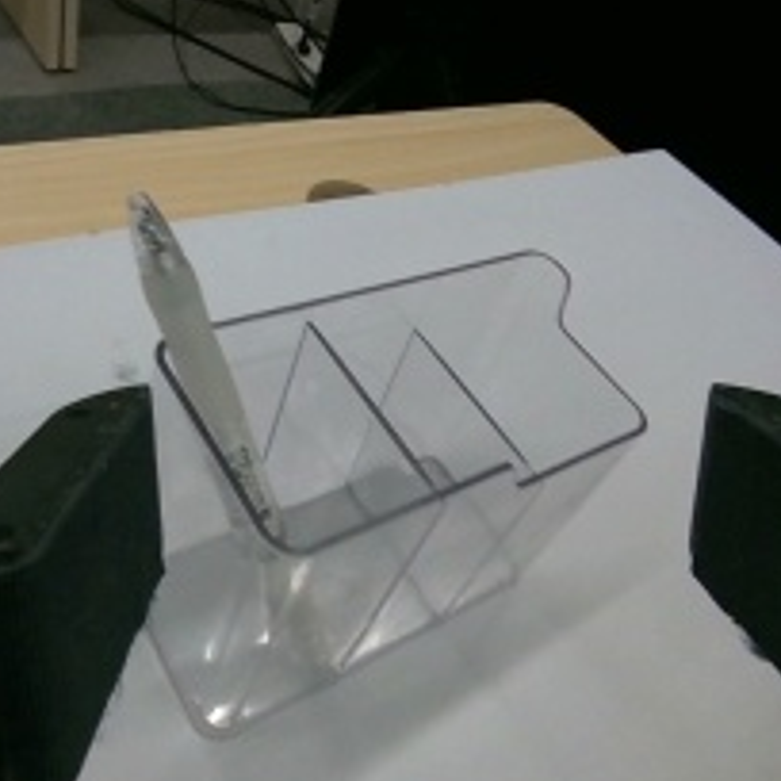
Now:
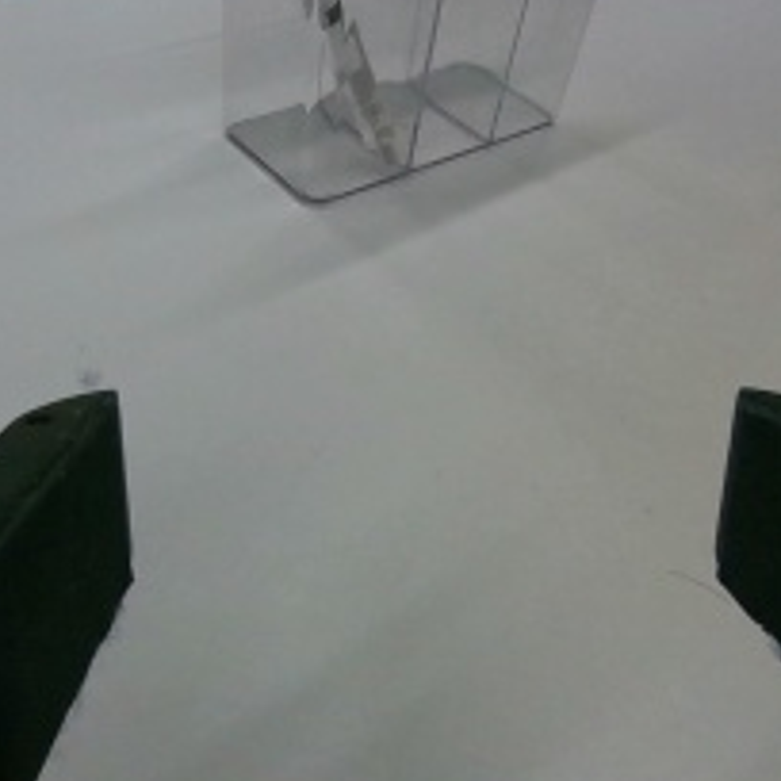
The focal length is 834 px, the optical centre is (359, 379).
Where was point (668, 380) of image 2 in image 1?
out of view
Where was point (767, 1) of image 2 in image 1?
[772, 359]
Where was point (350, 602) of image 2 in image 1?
out of view
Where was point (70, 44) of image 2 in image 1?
out of view
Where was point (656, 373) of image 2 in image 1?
out of view
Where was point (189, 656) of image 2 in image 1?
out of view
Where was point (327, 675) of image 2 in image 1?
out of view
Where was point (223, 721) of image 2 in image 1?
out of view
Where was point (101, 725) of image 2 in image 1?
out of view
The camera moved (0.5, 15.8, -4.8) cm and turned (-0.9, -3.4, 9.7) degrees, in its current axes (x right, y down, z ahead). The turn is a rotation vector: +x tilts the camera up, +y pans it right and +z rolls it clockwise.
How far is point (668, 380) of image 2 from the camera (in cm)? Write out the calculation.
Match in image 1: out of view, so can't triangulate
Depth ~ 24.2 cm
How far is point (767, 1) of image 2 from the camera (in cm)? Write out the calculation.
Match in image 1: (772, 359)
Lens distortion: small
Without the rotation = (772, 359) rotated by (0.9, 3.4, -9.7) degrees = (825, 269)
Disparity in y = 269 - 1 = 268 px
Pixels from centre = 269 - 379 = -110 px
Depth = (focal length * move down - pixels from centre * move ahead) / disparity = (834 * 15.8 - (-110) * (-4.8)) / 268 = (13177.2 - 528) / 268 = 12649.2 / 268 = 47.2 cm
